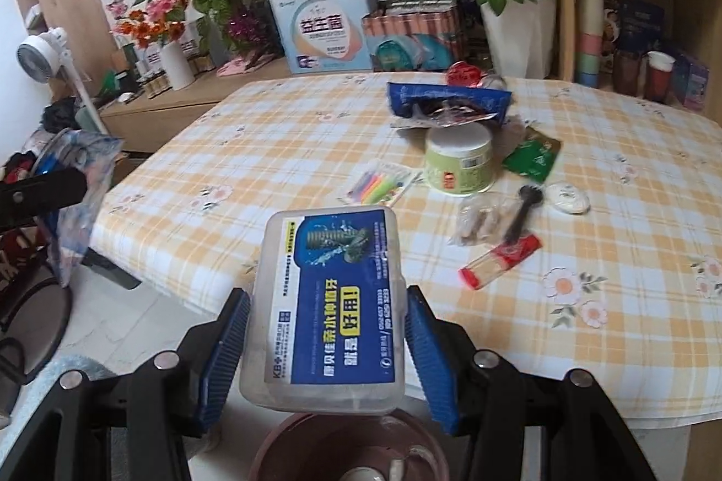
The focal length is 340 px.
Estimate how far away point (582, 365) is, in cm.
17.9
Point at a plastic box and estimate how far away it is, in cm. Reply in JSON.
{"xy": [324, 331], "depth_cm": 10.5}
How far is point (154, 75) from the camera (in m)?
1.24
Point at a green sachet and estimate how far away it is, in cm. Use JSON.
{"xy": [532, 160], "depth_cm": 34.7}
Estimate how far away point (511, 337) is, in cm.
21.8
